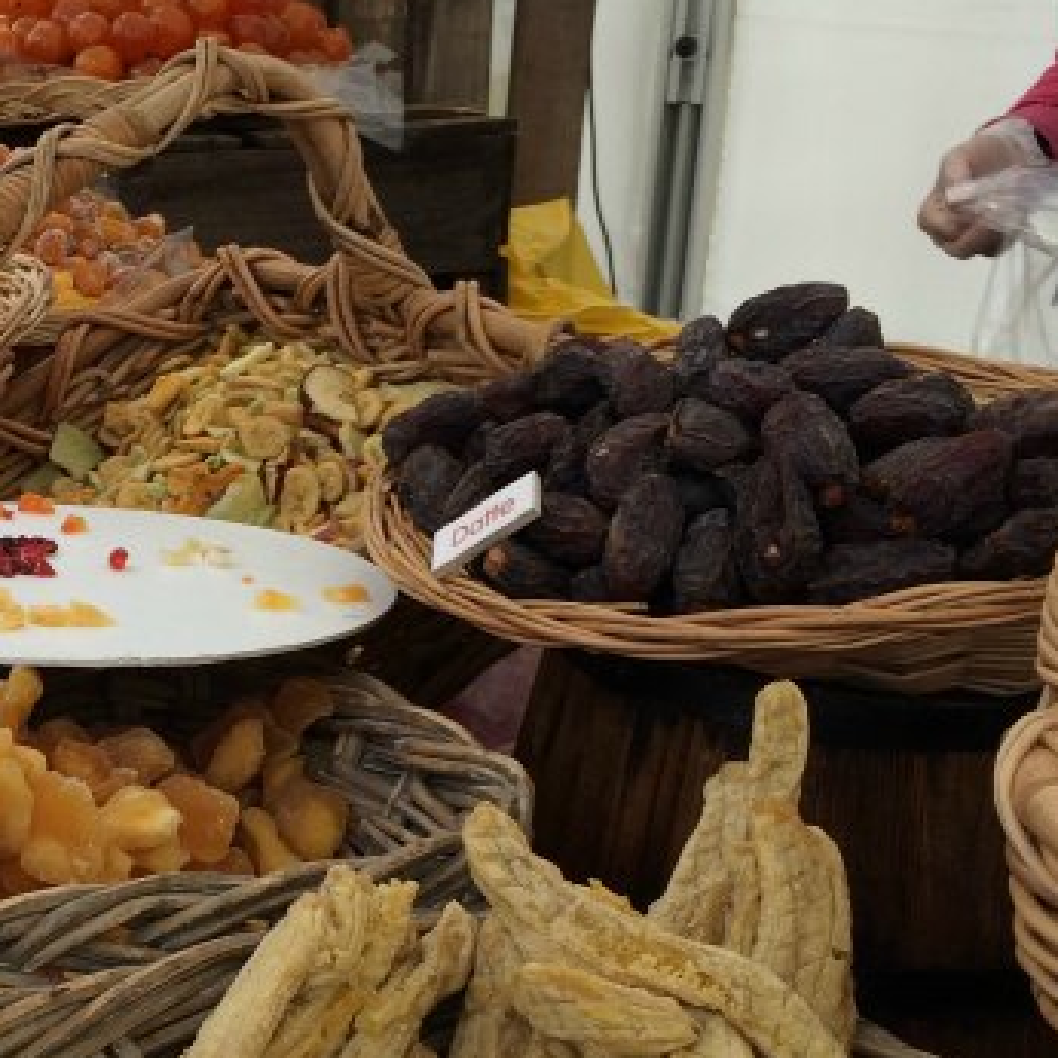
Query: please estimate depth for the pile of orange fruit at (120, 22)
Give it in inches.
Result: Approximately 73.7 inches.
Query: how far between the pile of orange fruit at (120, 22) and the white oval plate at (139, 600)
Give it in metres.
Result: Approximately 0.746 metres.
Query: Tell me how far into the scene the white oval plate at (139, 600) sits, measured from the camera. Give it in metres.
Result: Approximately 1.219 metres.
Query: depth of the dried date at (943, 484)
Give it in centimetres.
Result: Approximately 109.8 centimetres.
